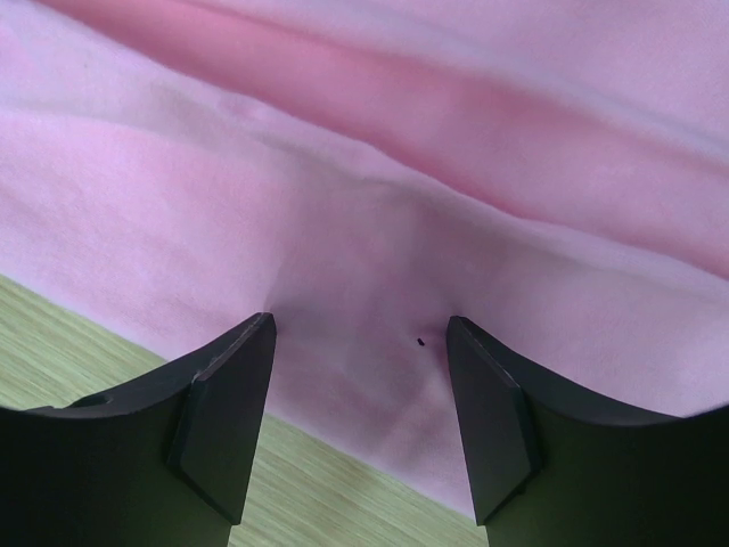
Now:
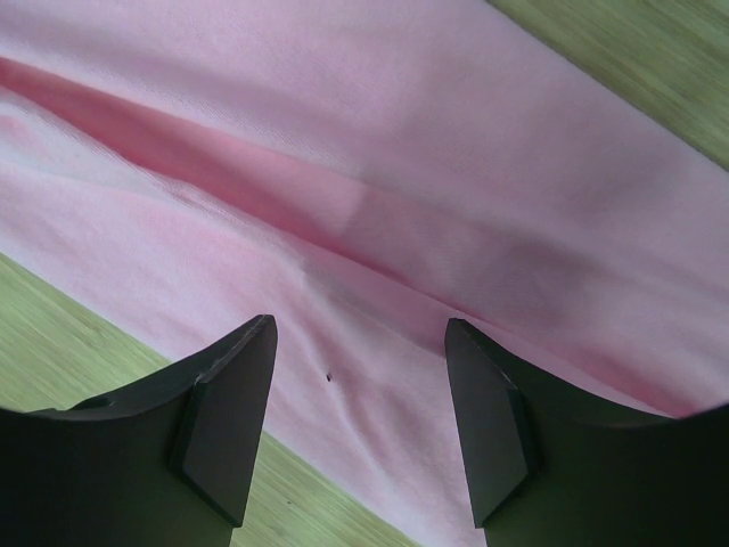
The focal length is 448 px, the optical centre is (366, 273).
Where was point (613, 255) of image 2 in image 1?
hidden
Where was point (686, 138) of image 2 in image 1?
hidden
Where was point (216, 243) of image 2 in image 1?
hidden
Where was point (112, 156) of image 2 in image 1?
hidden
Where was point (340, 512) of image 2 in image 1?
out of view
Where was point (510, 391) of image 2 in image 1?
on the gripper
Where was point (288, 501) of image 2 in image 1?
out of view
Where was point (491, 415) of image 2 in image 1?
on the gripper
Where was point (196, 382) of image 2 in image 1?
on the gripper
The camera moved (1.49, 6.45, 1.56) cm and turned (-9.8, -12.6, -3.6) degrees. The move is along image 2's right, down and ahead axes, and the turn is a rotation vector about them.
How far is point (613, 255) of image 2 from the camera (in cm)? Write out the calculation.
Same point in image 1: hidden, so can't triangulate
Depth ≈ 14.3 cm
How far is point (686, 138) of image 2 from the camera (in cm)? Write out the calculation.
Same point in image 1: hidden, so can't triangulate
Depth ≈ 12.7 cm
